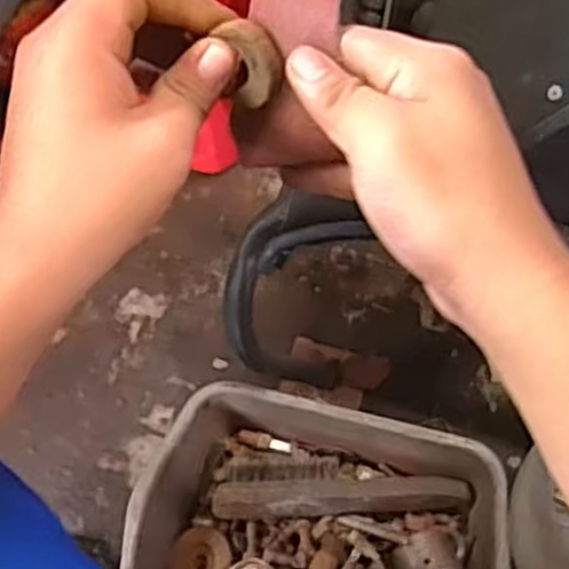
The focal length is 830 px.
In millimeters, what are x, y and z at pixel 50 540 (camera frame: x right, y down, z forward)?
(-128, 142, 464)

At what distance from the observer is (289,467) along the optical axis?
0.824 m

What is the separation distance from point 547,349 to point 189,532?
61.1 centimetres

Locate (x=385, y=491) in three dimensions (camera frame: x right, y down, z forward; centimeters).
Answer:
(9.9, 20.5, 80.8)

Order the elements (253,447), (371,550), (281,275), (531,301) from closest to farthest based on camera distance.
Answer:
1. (531,301)
2. (371,550)
3. (253,447)
4. (281,275)

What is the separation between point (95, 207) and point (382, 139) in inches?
4.50

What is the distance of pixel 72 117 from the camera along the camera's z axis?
0.337m

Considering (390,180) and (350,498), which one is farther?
(350,498)

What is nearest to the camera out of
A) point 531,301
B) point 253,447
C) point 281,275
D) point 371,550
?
point 531,301

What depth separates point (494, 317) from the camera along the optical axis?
0.299 meters

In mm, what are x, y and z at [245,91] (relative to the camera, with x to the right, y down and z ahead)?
(-16, -82, 367)

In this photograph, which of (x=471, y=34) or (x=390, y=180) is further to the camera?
(x=471, y=34)

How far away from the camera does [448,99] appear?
0.991 ft

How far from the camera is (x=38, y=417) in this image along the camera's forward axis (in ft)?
3.115

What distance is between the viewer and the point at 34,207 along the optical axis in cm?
33.7

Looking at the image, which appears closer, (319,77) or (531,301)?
(531,301)

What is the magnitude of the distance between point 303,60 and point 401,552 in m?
0.571

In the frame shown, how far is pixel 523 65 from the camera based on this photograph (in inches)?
20.67

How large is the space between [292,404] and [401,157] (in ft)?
1.799

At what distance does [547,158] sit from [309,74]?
353 millimetres

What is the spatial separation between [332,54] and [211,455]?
1.954 feet

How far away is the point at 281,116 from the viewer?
37.7 cm

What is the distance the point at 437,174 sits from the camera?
296mm
